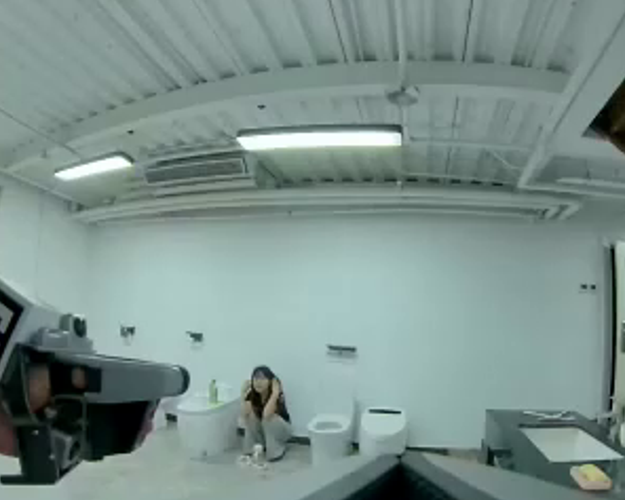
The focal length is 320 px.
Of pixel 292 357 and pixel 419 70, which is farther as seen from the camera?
pixel 292 357

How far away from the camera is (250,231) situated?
384.7cm

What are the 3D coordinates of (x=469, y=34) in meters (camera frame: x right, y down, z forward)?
(0.792, -1.259, 1.526)

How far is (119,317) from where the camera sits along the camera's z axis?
4291 millimetres

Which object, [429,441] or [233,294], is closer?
[429,441]

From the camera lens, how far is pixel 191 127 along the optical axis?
9.661 feet

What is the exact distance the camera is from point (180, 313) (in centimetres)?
392.9

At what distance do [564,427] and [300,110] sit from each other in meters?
2.73

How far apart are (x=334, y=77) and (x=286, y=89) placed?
12.42 inches

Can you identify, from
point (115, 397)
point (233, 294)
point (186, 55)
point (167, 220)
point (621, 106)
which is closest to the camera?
point (115, 397)

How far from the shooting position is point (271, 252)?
3.69 metres

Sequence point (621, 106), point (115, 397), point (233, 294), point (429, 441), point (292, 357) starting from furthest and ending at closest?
point (233, 294) > point (292, 357) > point (429, 441) > point (621, 106) > point (115, 397)

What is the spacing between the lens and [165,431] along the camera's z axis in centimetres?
322.7

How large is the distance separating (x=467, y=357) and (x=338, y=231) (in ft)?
6.23

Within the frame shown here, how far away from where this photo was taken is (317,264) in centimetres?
347.4

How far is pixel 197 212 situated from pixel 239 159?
4.506ft

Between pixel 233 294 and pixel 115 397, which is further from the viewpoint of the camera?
pixel 233 294

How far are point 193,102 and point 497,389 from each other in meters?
3.58

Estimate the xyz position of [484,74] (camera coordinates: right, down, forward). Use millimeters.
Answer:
(957, -1105, 1659)

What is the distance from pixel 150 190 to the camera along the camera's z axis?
3934 mm

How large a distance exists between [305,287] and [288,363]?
0.83 metres

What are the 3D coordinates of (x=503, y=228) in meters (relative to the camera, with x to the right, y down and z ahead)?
(1.940, -0.278, 2.920)

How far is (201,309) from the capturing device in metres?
3.83
